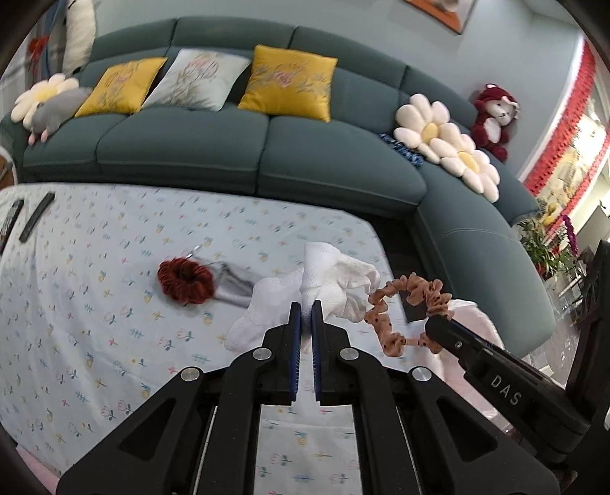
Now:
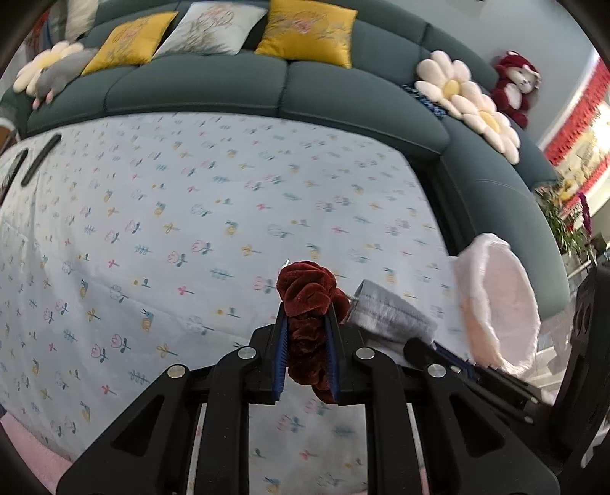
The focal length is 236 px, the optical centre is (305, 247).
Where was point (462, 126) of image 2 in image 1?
[440, 172]
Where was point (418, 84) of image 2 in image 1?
[397, 131]
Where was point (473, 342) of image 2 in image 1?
hidden
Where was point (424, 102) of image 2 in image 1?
[402, 152]
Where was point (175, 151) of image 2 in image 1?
[158, 236]
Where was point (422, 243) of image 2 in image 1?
hidden
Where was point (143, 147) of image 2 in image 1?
[130, 228]
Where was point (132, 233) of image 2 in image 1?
[127, 317]
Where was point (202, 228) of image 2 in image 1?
[184, 318]
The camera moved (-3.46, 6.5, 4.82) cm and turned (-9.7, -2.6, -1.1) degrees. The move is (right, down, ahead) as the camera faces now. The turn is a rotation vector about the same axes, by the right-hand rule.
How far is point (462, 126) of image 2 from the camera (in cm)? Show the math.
Match in image 1: (440, 172)
Lens distortion: too large to triangulate
Estimated depth ≈ 87.0 cm
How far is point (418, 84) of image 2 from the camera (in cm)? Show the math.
Match in image 1: (397, 131)
Lens distortion: too large to triangulate
Estimated depth ≈ 95.3 cm
